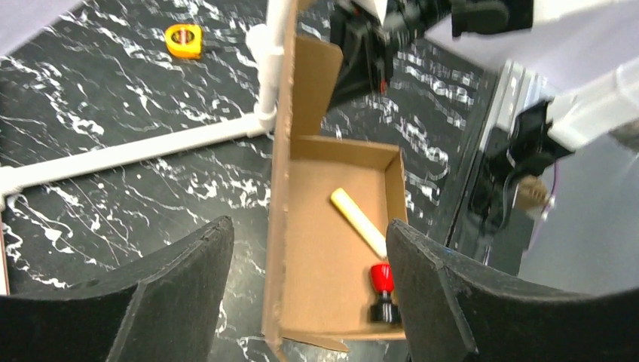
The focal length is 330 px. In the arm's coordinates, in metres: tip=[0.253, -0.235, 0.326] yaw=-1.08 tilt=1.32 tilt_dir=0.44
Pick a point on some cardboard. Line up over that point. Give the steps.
Cardboard: pixel (320, 258)
Going straight down, the gripper lands at: (265, 297)
Error right in the picture ~ 0.073 m
Error up in the picture ~ 0.054 m
Picture right, in the arm's axes = (cos(yaw), sin(yaw)) = (cos(-1.08), sin(-1.08)) = (0.471, -0.882)
Picture up, in the arm's axes = (-sin(yaw), cos(yaw)) = (0.882, 0.471)
Move = error right * picture right + error up * picture up = 0.073 * (0.471, -0.882) + 0.054 * (0.882, 0.471) = (0.082, -0.039) m
Goal = tip + move = (0.253, -0.235) + (0.082, -0.039) = (0.335, -0.274) m
Length of the move = sqrt(0.082**2 + (-0.039)**2) = 0.091 m
Lined up before moving (within 0.02 m)? 0.091 >= 0.02, so no
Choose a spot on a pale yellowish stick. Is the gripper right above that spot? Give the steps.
Pale yellowish stick: pixel (342, 201)
Going straight down, the gripper lands at: (265, 297)
Error right in the picture ~ 0.102 m
Error up in the picture ~ 0.134 m
Picture right, in the arm's axes = (cos(yaw), sin(yaw)) = (cos(-1.08), sin(-1.08)) = (0.471, -0.882)
Picture up, in the arm's axes = (-sin(yaw), cos(yaw)) = (0.882, 0.471)
Move = error right * picture right + error up * picture up = 0.102 * (0.471, -0.882) + 0.134 * (0.882, 0.471) = (0.166, -0.027) m
Goal = tip + move = (0.253, -0.235) + (0.166, -0.027) = (0.419, -0.262) m
Length of the move = sqrt(0.166**2 + (-0.027)**2) = 0.168 m
Lined up (within 0.02 m)? 0.168 >= 0.02, so no
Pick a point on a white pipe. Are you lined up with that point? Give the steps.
White pipe: pixel (32, 175)
Going straight down, the gripper lands at: (265, 297)
Error right in the picture ~ -0.305 m
Error up in the picture ~ 0.137 m
Picture right, in the arm's axes = (cos(yaw), sin(yaw)) = (cos(-1.08), sin(-1.08)) = (0.471, -0.882)
Picture up, in the arm's axes = (-sin(yaw), cos(yaw)) = (0.882, 0.471)
Move = error right * picture right + error up * picture up = -0.305 * (0.471, -0.882) + 0.137 * (0.882, 0.471) = (-0.023, 0.334) m
Goal = tip + move = (0.253, -0.235) + (-0.023, 0.334) = (0.230, 0.099) m
Length of the move = sqrt((-0.023)**2 + 0.334**2) = 0.335 m
Lined up (within 0.02 m)? 0.335 >= 0.02, so no
